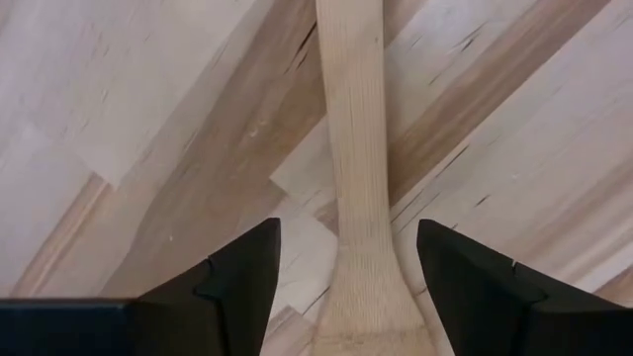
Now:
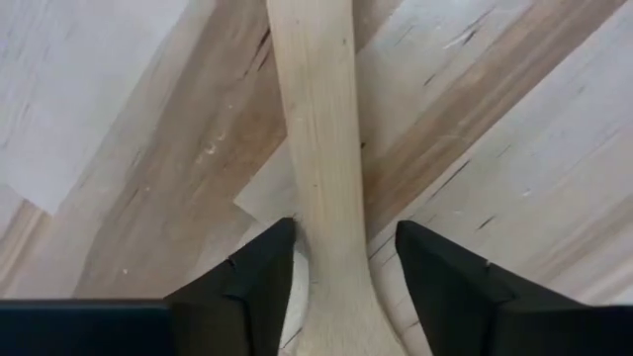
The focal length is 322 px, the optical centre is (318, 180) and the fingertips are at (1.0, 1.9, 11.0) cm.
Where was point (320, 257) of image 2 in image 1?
[348, 223]
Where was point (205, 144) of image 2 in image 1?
[249, 128]
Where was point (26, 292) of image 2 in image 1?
[84, 254]
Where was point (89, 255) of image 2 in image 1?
[142, 223]
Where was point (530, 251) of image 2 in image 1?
[521, 227]
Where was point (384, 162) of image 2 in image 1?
[397, 148]
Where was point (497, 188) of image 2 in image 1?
[488, 172]
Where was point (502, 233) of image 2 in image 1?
[497, 211]
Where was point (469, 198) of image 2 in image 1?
[466, 179]
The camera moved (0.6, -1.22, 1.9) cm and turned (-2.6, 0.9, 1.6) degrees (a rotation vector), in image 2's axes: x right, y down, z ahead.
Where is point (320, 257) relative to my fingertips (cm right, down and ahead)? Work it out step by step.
In image 1: (348, 223)
Lens distortion: small
Without the rotation = (348, 223) rotated by (2.6, -0.9, -1.6) degrees = (344, 207)
Parallax in y = 207 - 257 = -50 px
Pixels from centre = 207 - 180 = 27 px
Depth = (focal length * move down - pixels from centre * move ahead) / parallax = (322 * (-1.22) - 27 * 1.9) / (-50) = (-392.84 - 51.3) / (-50) = -444.14 / (-50) = 8.9 cm
Right of the camera = (x - centre x) * depth / focal length = (320 - 318) * 8.9 / 322 = 0.1 cm
Down from the camera = (y - centre y) * depth / focal length = (257 - 180) * 8.9 / 322 = 2.1 cm
Offset = (right, down, depth) - fingertips = (0.1, 2.1, 8.9) - (1.0, 1.9, 11.0) = (-0.9, 0.2, -2.1) cm
Between the fingers? yes
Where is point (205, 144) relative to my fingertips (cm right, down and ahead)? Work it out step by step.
In image 1: (249, 128)
Lens distortion: small
Without the rotation = (249, 128) rotated by (2.6, -0.9, -1.6) degrees = (241, 115)
Parallax in x = 241 - 205 = 36 px
Pixels from centre = 241 - 318 = -77 px
Depth = (focal length * move right - pixels from centre * move ahead) / parallax = (322 * 0.6 - (-77) * 1.9) / 36 = (193.2 - (-146.3)) / 36 = 339.5 / 36 = 9.4 cm
Right of the camera = (x - centre x) * depth / focal length = (205 - 318) * 9.4 / 322 = -3.3 cm
Down from the camera = (y - centre y) * depth / focal length = (144 - 180) * 9.4 / 322 = -1.1 cm
Offset = (right, down, depth) - fingertips = (-3.3, -1.1, 9.4) - (1.0, 1.9, 11.0) = (-4.3, -3.0, -1.6) cm
Between the fingers? no
